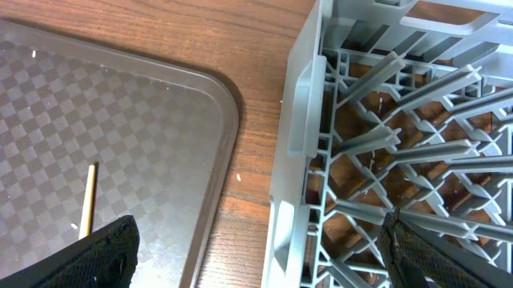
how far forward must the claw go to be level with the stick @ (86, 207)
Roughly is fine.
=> Something like 5 inches.
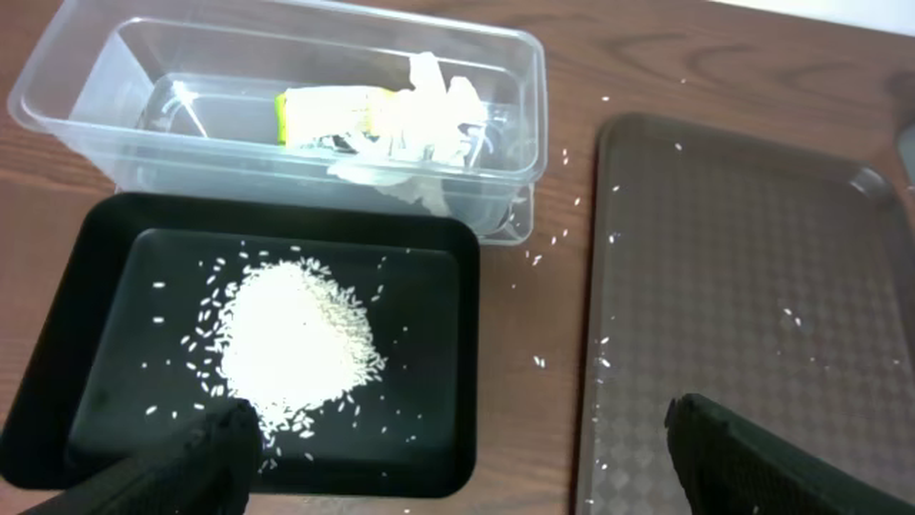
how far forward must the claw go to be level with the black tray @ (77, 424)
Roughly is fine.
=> Something like 6 inches.
